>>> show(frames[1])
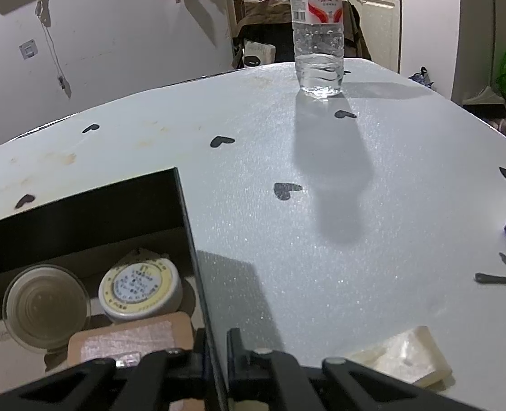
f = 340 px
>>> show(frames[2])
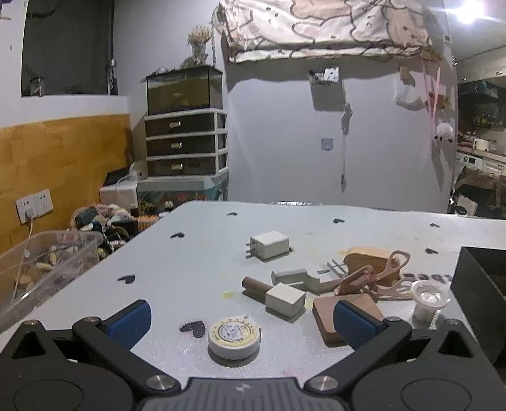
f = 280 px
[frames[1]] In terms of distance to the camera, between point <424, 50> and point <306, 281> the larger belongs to point <424, 50>.
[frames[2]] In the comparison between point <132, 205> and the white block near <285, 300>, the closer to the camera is the white block near <285, 300>.
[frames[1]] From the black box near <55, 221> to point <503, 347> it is 30 cm.
